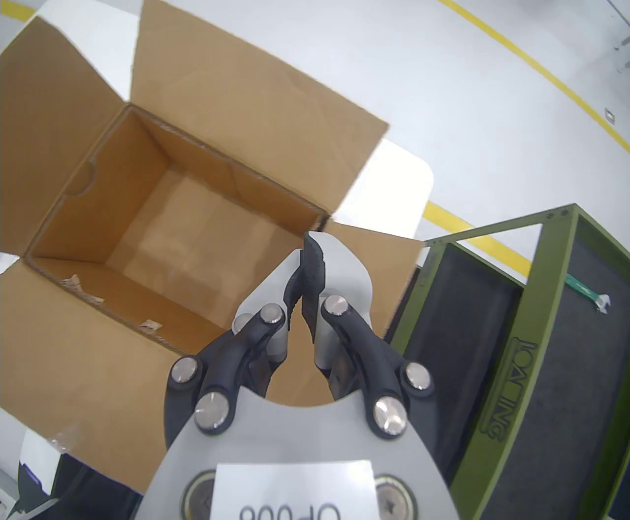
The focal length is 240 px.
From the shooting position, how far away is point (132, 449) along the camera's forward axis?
0.689 ft

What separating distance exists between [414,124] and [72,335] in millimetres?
1534

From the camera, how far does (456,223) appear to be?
1.206 m

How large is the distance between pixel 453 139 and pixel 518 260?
2.586 ft

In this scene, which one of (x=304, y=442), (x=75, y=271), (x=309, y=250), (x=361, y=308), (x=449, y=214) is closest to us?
(x=304, y=442)

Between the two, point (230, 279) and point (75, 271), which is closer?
point (75, 271)

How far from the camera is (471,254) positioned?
2.300 feet

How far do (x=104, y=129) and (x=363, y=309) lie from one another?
36.9 centimetres

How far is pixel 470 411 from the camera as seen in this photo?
682 mm

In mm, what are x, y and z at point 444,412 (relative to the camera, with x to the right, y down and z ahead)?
(423, 485, 668)

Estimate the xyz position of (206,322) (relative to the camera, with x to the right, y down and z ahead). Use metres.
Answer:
(-0.168, 0.123, 0.405)

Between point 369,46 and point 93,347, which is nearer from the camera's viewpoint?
point 93,347

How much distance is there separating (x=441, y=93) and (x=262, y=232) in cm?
150.9

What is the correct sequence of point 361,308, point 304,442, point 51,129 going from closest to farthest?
1. point 304,442
2. point 361,308
3. point 51,129

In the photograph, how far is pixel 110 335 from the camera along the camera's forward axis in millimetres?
245

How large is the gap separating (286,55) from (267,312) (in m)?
1.497

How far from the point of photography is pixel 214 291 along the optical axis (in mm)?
426

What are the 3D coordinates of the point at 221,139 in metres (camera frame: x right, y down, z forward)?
(-0.102, -0.137, 0.288)

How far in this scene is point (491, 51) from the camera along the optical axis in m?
1.413

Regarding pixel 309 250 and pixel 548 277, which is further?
pixel 548 277

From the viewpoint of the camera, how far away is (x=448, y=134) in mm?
1278

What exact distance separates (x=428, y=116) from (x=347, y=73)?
0.508m

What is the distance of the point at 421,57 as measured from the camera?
1304mm
